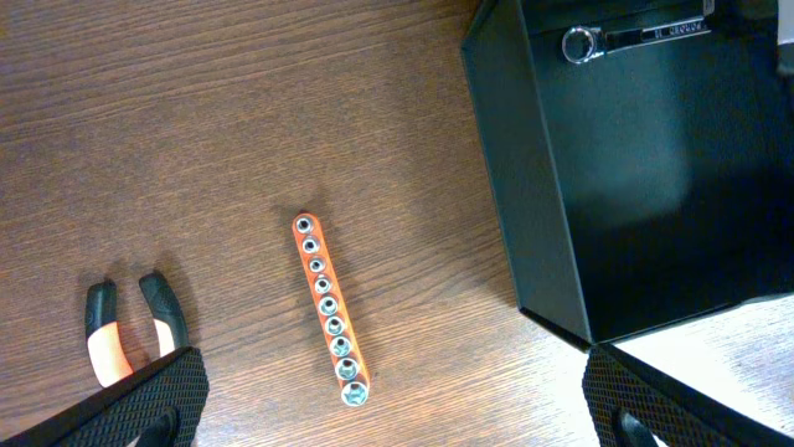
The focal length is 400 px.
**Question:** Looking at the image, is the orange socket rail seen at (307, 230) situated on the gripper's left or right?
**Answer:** Left

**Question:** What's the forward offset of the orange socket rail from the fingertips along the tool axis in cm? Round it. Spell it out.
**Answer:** Fourteen centimetres

